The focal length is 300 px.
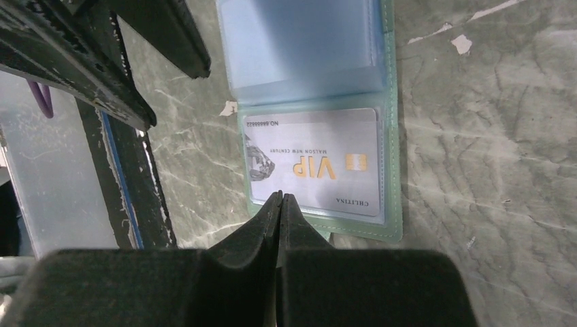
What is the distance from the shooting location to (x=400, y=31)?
0.435 ft

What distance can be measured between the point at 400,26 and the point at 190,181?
19.3cm

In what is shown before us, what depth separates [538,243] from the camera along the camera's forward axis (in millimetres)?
118

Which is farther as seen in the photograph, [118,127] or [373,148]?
[118,127]

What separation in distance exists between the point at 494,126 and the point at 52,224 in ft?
2.077

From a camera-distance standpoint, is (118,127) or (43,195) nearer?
(118,127)

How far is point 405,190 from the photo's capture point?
145mm

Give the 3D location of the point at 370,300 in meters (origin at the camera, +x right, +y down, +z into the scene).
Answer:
(0.008, 0.014, 0.030)

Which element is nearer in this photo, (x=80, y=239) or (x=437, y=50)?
(x=437, y=50)

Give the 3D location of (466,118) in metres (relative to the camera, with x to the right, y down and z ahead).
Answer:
(0.073, -0.019, 0.124)

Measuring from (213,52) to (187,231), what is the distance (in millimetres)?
156

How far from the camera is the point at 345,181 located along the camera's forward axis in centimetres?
16.0

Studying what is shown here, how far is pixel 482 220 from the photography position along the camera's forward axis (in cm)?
12.8

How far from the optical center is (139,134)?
0.278m

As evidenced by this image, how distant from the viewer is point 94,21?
0.286m

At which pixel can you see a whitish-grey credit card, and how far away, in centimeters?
(313,163), 16.9 centimeters

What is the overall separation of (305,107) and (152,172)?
185mm

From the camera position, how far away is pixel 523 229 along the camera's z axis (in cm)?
12.0
